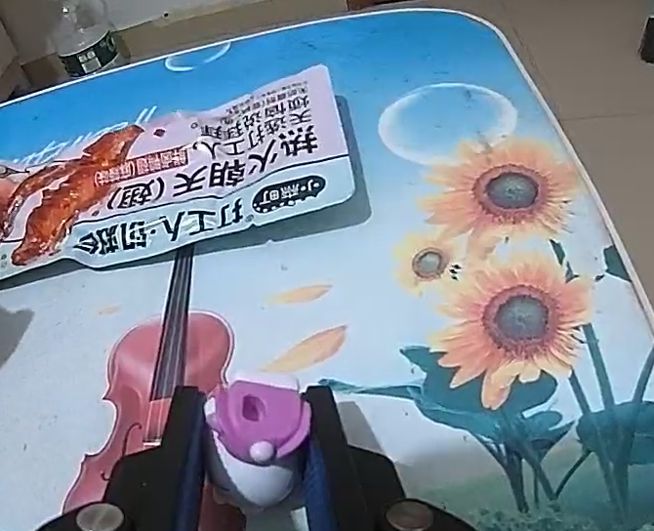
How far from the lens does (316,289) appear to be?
0.16 metres

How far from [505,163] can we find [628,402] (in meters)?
0.09

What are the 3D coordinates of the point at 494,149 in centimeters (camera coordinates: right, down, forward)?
(5.6, -3.8, 19.1)

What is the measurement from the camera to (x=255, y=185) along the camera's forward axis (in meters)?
0.19

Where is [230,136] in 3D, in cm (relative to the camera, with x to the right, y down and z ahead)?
(-3.4, -4.6, 20.7)

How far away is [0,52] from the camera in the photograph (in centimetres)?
147.3

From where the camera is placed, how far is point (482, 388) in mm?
134

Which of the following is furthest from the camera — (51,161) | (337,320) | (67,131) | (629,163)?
(629,163)

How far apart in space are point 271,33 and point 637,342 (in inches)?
8.94

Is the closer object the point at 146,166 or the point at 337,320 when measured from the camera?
the point at 337,320

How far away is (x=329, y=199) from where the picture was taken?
0.569 ft

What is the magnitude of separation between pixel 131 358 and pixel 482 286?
97 millimetres

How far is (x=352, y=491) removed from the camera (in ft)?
0.27

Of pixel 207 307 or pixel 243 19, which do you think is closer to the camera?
pixel 207 307

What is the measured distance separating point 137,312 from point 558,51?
129.3 cm

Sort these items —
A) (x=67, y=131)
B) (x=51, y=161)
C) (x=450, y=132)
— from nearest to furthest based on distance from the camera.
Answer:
(x=450, y=132), (x=51, y=161), (x=67, y=131)

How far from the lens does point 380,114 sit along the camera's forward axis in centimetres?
21.5

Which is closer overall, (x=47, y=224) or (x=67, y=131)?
(x=47, y=224)

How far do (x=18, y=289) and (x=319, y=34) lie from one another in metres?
0.18

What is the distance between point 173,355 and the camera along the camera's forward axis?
6.15 inches

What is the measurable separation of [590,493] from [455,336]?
0.05 metres

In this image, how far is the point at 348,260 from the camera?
0.17 metres

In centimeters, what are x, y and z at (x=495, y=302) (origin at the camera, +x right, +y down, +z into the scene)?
(4.4, 0.9, 15.0)
